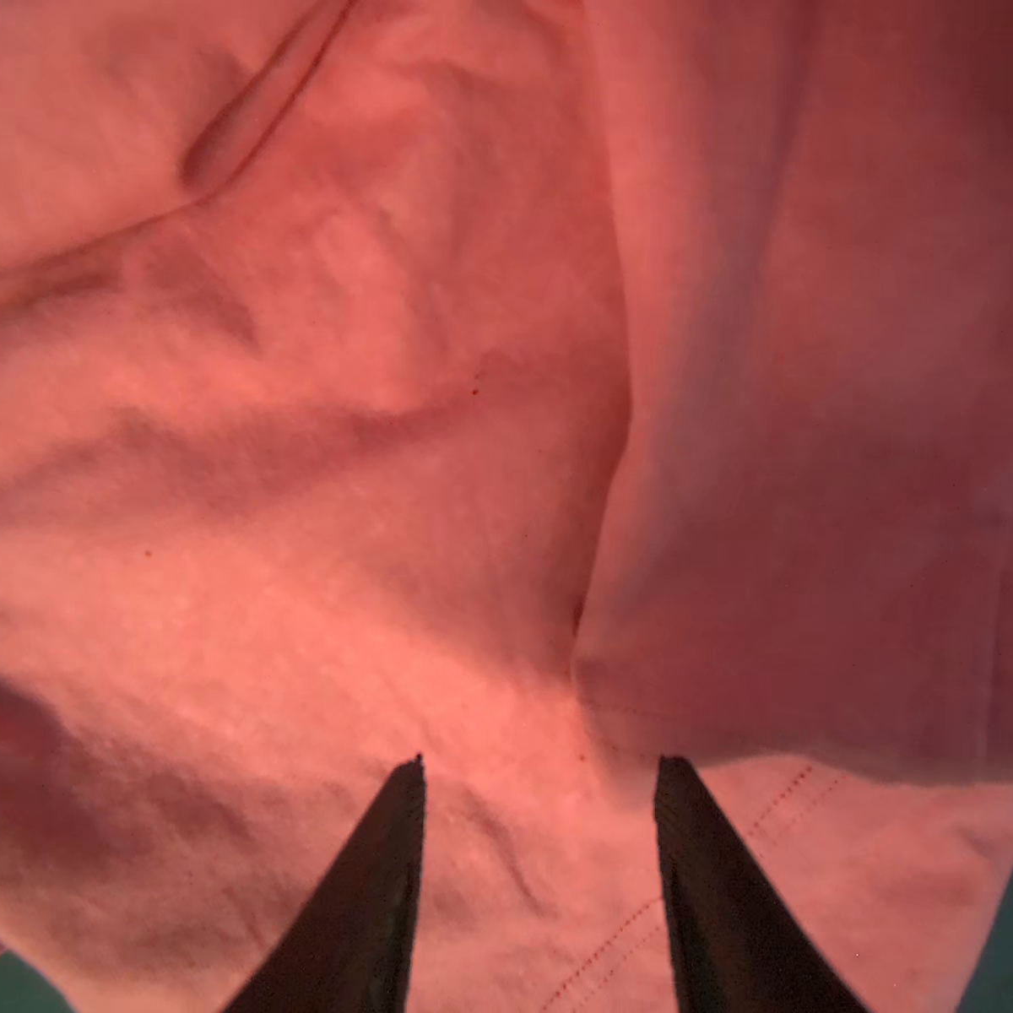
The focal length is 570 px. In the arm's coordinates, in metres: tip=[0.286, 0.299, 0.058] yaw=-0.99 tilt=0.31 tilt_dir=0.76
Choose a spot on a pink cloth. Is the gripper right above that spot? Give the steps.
Pink cloth: at (278, 349)
Going straight down, the gripper lands at: (534, 689)
Gap right in the image ≈ -0.051 m
Gap up in the image ≈ 0.070 m
Image right, in the arm's axes = (cos(yaw), sin(yaw)) = (cos(-0.99), sin(-0.99)) = (0.549, -0.836)
Image up, in the arm's axes = (-sin(yaw), cos(yaw)) = (0.836, 0.549)
Move = gap right × image right + gap up × image up = -0.051 × (0.549, -0.836) + 0.070 × (0.836, 0.549) = (0.031, 0.081) m
Goal = tip + move = (0.286, 0.299) + (0.031, 0.081) = (0.317, 0.380) m
Length of the move = √(0.031² + 0.081²) = 0.087 m
Lined up (within 0.02 m)? 0.087 ≥ 0.02, so no
